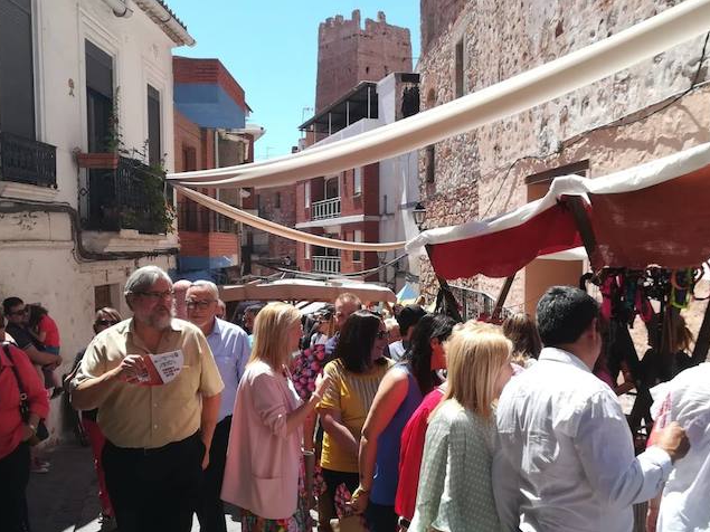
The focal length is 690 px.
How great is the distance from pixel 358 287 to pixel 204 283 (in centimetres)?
857

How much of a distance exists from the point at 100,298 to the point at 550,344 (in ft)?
31.5

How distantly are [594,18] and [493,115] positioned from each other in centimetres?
452

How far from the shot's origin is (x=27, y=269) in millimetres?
7969

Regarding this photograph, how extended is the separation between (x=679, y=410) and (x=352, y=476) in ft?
5.93

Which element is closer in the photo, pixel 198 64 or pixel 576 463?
pixel 576 463

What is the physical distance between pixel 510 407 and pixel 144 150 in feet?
35.8

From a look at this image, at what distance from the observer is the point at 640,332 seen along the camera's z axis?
21.3 feet

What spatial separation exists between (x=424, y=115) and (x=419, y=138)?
0.32 meters

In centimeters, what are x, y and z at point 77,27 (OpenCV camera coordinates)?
(-380, -326, 972)

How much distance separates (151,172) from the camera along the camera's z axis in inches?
421

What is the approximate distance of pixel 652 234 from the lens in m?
3.21

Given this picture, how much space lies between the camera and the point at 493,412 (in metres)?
2.54

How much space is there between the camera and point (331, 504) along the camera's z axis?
381cm

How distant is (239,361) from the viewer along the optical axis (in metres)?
4.37

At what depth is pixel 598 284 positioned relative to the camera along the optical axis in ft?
13.1

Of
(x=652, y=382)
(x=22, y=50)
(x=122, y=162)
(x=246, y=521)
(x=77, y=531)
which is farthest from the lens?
(x=122, y=162)

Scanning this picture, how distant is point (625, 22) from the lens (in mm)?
6810

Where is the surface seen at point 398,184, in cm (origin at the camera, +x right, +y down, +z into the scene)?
(180, -331, 2871)

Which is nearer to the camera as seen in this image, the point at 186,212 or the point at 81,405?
the point at 81,405

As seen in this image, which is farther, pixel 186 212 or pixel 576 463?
pixel 186 212

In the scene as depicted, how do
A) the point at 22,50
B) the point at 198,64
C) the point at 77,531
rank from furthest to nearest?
1. the point at 198,64
2. the point at 22,50
3. the point at 77,531

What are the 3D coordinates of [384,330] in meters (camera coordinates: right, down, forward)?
(0.15, 0.34, 3.60)
